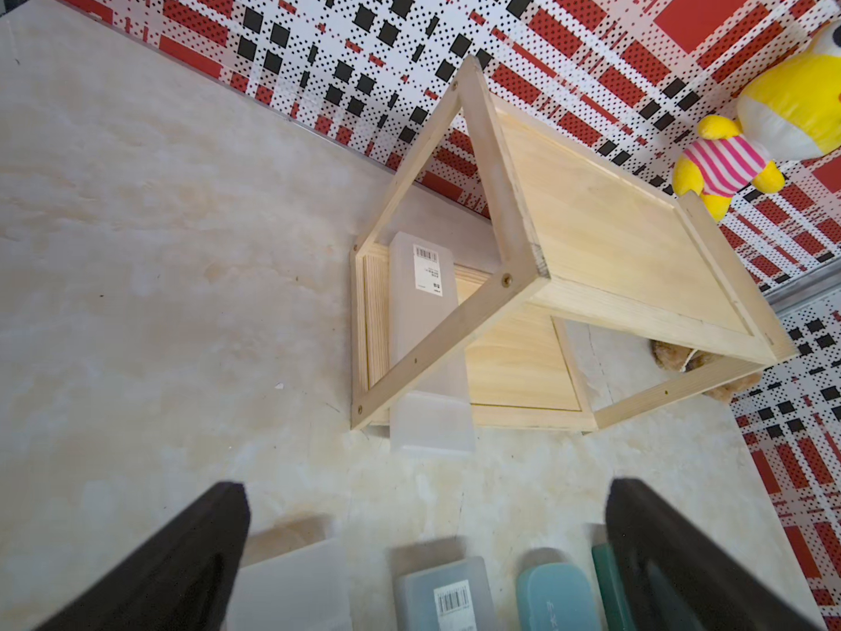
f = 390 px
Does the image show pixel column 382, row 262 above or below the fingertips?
Above.
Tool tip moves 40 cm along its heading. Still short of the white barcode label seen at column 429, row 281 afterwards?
No.
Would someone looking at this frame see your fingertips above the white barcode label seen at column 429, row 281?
No.
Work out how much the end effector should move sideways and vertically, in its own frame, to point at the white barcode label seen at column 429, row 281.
Right 0.4 cm, down 9.8 cm.
